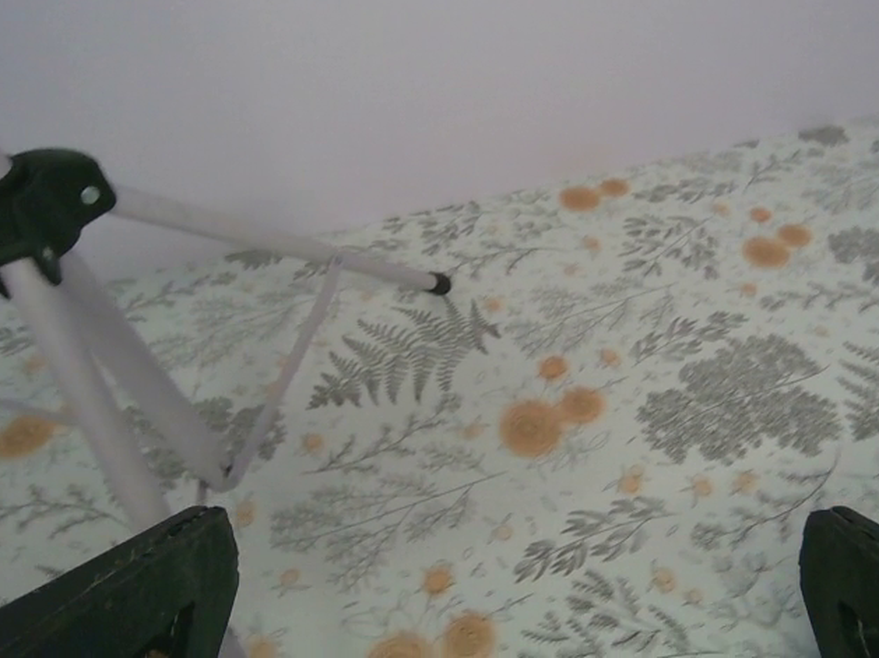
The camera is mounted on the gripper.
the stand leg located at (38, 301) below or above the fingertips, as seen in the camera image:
Above
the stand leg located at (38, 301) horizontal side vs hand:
Left
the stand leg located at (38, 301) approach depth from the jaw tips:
4.3 inches
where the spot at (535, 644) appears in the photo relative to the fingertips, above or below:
Below
